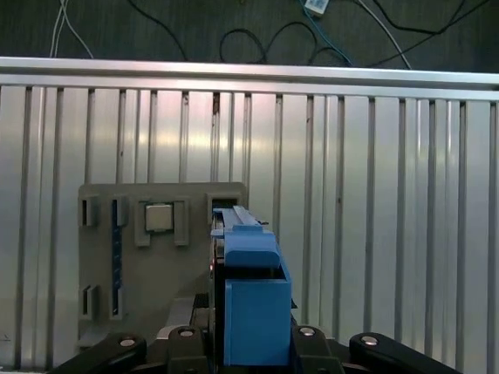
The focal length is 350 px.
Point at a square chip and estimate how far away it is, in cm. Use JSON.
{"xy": [160, 218], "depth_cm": 41.9}
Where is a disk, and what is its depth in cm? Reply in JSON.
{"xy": [250, 304], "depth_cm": 11.0}
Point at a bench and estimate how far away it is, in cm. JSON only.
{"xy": [377, 182], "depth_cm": 44.1}
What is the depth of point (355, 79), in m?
0.444
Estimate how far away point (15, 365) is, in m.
0.428
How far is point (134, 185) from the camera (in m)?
0.428
